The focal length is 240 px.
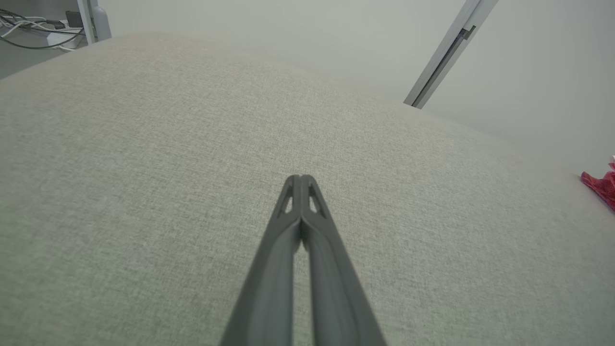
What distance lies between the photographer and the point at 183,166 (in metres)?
0.19

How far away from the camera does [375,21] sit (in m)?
0.61

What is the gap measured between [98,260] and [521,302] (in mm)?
313

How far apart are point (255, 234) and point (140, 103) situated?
0.18m

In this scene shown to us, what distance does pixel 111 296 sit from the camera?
0.12 meters

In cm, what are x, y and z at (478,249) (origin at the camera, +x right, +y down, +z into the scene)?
(15.7, 8.0, 21.0)

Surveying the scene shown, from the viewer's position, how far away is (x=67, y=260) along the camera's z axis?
0.417 ft

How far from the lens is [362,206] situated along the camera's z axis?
0.681 ft

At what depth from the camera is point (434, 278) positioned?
18.2 centimetres

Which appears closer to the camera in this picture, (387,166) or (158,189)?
(158,189)

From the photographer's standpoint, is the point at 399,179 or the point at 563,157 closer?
the point at 399,179

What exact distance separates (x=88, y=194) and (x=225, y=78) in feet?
0.69

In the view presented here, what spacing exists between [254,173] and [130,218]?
0.299 ft

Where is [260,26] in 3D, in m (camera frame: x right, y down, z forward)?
(-0.134, -0.387, 0.665)

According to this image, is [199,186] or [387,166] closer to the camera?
[199,186]

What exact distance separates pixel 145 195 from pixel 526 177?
0.47 meters

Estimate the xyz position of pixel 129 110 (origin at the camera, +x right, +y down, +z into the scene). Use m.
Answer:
(-0.168, -0.049, 0.219)

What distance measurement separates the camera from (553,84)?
0.63 meters

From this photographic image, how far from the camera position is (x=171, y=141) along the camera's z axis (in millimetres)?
204

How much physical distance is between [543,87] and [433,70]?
31.4cm

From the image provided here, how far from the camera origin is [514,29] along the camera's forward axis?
0.57 metres

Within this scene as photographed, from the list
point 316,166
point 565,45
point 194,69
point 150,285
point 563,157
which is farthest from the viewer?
point 563,157

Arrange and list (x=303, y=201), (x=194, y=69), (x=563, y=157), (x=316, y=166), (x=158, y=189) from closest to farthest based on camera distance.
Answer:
(x=303, y=201) < (x=158, y=189) < (x=316, y=166) < (x=194, y=69) < (x=563, y=157)
